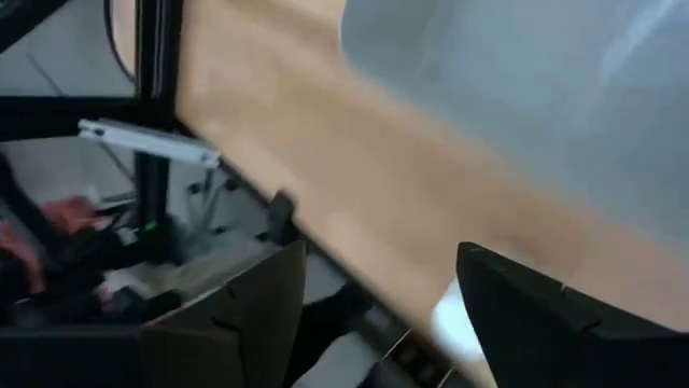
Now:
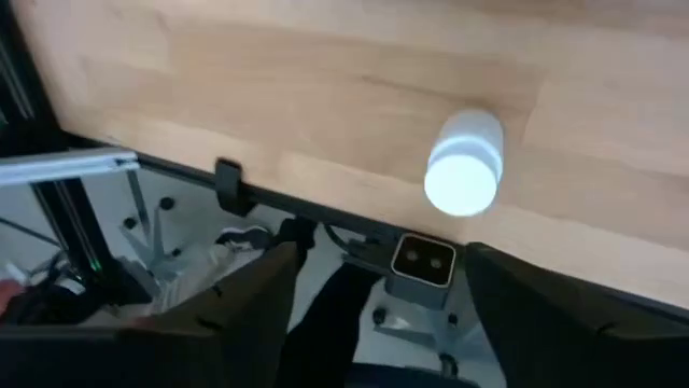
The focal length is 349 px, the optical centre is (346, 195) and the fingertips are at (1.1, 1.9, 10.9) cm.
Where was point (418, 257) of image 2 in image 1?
[414, 357]
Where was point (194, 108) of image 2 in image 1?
[279, 141]
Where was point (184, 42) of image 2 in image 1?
[290, 91]
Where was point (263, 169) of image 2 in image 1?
[314, 214]
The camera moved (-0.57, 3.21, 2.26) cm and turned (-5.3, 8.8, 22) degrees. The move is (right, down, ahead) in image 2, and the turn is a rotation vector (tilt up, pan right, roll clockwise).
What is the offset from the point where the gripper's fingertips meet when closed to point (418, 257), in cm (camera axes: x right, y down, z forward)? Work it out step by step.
Same point in image 1: (414, 357)
Lens distortion: small
Corrected for the turn = (414, 357) rotated by (5.3, -8.8, -22) degrees = (406, 291)
Shift in y = 291 − 257 = 34 px
Pixels from centre = 291 − 195 = 96 px
Depth = (focal length × move down − pixels from centre × move ahead) ÷ shift = (349 × 3.21 − 96 × 2.26) ÷ 34 = (1120.29 − 216.96) ÷ 34 = 903.33 ÷ 34 = 26.6 cm
Right of the camera = (x − centre x) × depth ÷ focal length = (418 − 346) × 26.6 ÷ 349 = 5.5 cm
Down from the camera = (y − centre y) × depth ÷ focal length = (257 − 195) × 26.6 ÷ 349 = 4.7 cm
From the fingertips = (right, down, depth) − fingertips = (5.5, 4.7, 26.6) − (1.1, 1.9, 10.9) = (4.4, 2.8, 15.7) cm
Would closing now pinch that exact spot? no
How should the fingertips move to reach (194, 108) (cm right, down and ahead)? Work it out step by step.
Same point in image 1: (279, 141)
Lens distortion: small
Corrected for the turn = (279, 141) rotated by (5.3, -8.8, -22) degrees = (198, 147)
Shift in y = 147 − 108 = 39 px
Pixels from centre = 147 − 195 = -48 px
Depth = (focal length × move down − pixels from centre × move ahead) ÷ shift = (349 × 3.21 − (-48) × 2.26) ÷ 39 = (1120.29 − (-108.48)) ÷ 39 = 1228.77 ÷ 39 = 31.5 cm
Right of the camera ≈ -13.9 cm
Down from the camera ≈ -8.0 cm
From the fingertips = (right, down, depth) − fingertips = (-13.9, -8.0, 31.5) − (1.1, 1.9, 10.9) = (-15.0, -9.9, 20.6) cm
Would closing now pinch that exact spot? no
